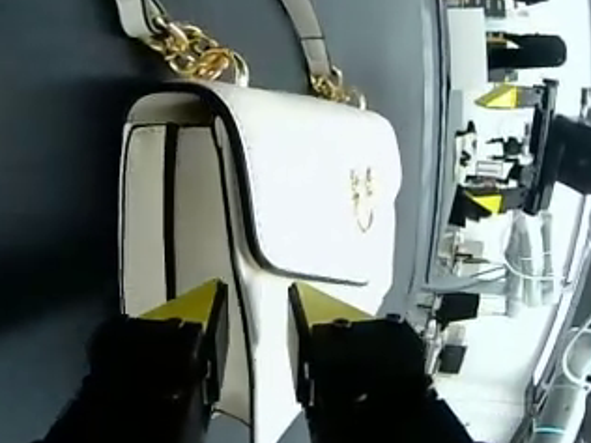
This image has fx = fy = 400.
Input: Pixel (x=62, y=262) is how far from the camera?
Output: 0.119 m
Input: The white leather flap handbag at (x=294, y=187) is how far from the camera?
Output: 0.133 m
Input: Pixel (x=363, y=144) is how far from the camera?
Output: 0.191 m
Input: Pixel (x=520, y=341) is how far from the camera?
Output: 4.852 m
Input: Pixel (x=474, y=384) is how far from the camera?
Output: 5.276 m
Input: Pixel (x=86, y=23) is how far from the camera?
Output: 0.108 m
